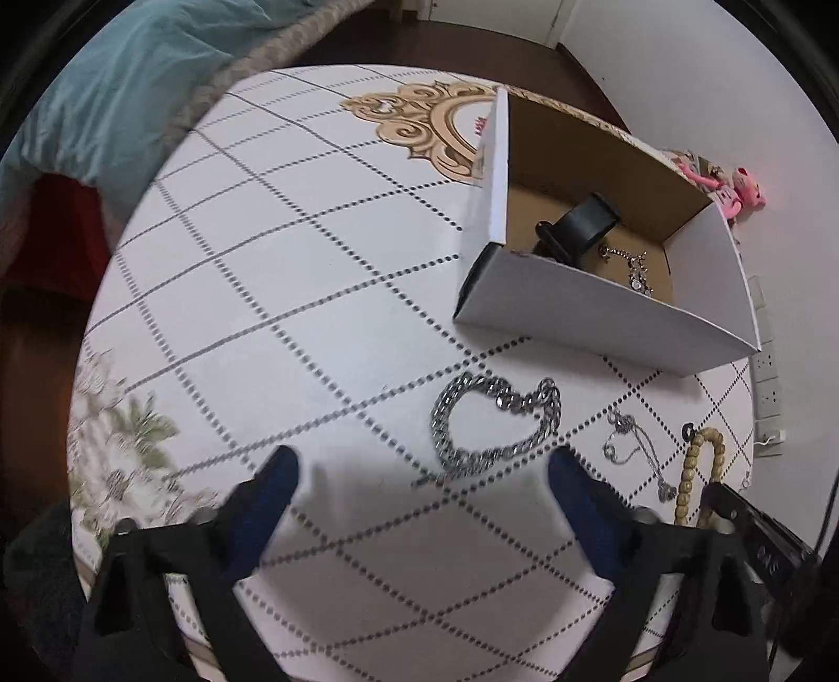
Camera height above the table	0.15 m
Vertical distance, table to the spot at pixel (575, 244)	0.04 m
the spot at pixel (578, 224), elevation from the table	0.04 m
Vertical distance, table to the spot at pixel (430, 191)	0.00 m
